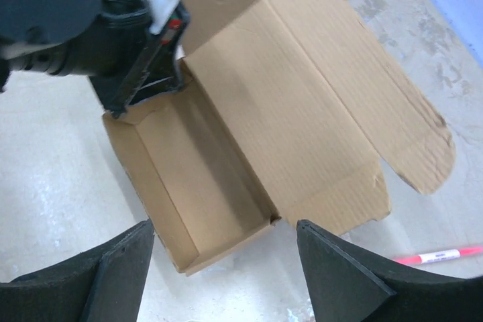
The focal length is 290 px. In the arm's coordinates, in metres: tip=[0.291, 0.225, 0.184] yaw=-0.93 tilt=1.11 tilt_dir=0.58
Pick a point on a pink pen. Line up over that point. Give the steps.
Pink pen: pixel (450, 254)
Spot straight below the gripper: (209, 235)
Error right in the image ~ 0.273 m
Error up in the image ~ -0.020 m
Image right, in the arm's axes = (cos(yaw), sin(yaw)) = (cos(-0.93), sin(-0.93)) = (0.598, -0.802)
Image up, in the arm's axes = (-sin(yaw), cos(yaw)) = (0.802, 0.598)
Move = error right * image right + error up * image up = 0.273 * (0.598, -0.802) + (-0.020) * (0.802, 0.598) = (0.147, -0.231) m
Target = tip + move = (0.291, 0.225) + (0.147, -0.231) = (0.438, -0.006) m
Distance to move = sqrt(0.147**2 + (-0.231)**2) = 0.274 m
Lined up already (within 0.02 m)? 0.274 >= 0.02, so no
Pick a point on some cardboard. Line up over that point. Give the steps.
Cardboard: pixel (248, 151)
Spot straight below the gripper: (209, 235)
Error right in the image ~ 0.028 m
Error up in the image ~ 0.065 m
Image right, in the arm's axes = (cos(yaw), sin(yaw)) = (cos(-0.93), sin(-0.93)) = (0.598, -0.802)
Image up, in the arm's axes = (-sin(yaw), cos(yaw)) = (0.802, 0.598)
Move = error right * image right + error up * image up = 0.028 * (0.598, -0.802) + 0.065 * (0.802, 0.598) = (0.069, 0.016) m
Target = tip + move = (0.291, 0.225) + (0.069, 0.016) = (0.360, 0.241) m
Distance to move = sqrt(0.069**2 + 0.016**2) = 0.071 m
Lined up already (within 0.02 m)? 0.071 >= 0.02, so no
